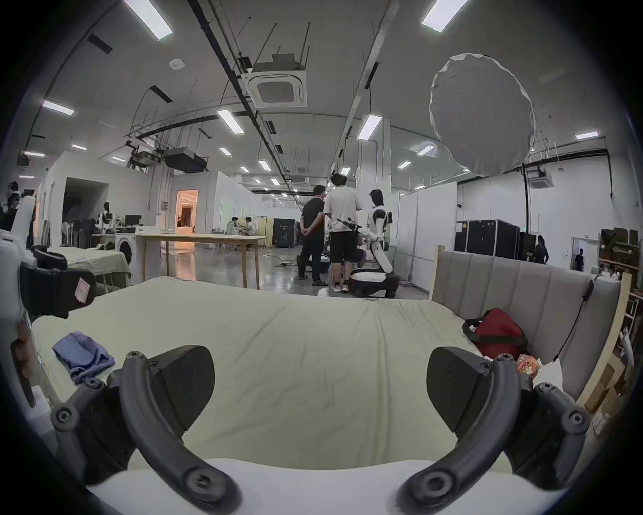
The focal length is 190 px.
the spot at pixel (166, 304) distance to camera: 28.4 in
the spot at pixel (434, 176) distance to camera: 287.0 in
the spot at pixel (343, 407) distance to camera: 13.3 in
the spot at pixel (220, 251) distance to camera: 238.3 in
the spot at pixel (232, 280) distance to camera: 122.1 in
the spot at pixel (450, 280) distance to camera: 37.1 in
